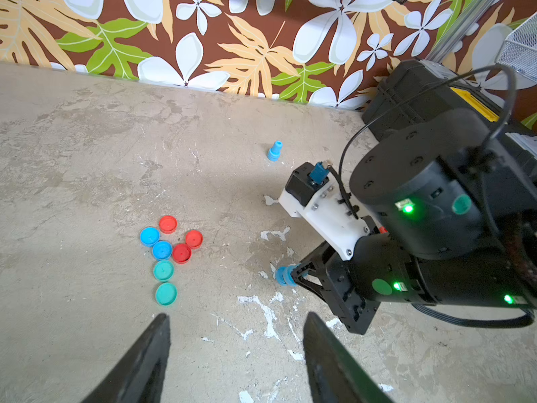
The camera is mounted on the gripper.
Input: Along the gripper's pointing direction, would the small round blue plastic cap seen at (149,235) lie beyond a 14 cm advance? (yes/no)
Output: yes
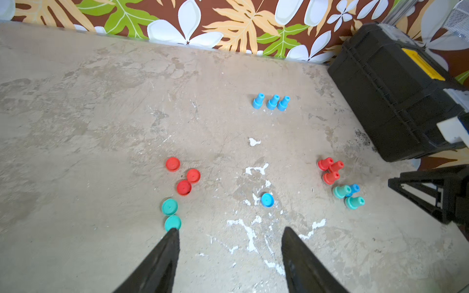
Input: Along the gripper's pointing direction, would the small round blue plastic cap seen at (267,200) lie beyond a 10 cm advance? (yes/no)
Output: yes
